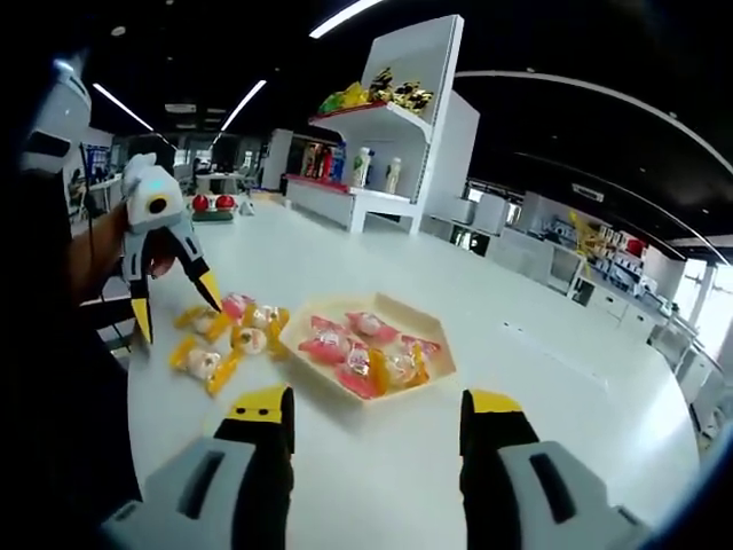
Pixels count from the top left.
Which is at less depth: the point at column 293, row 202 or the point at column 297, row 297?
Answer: point at column 297, row 297
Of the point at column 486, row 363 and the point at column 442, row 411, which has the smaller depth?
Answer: point at column 442, row 411
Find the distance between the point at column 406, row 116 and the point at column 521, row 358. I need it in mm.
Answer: 917
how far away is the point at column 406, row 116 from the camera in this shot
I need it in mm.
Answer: 811
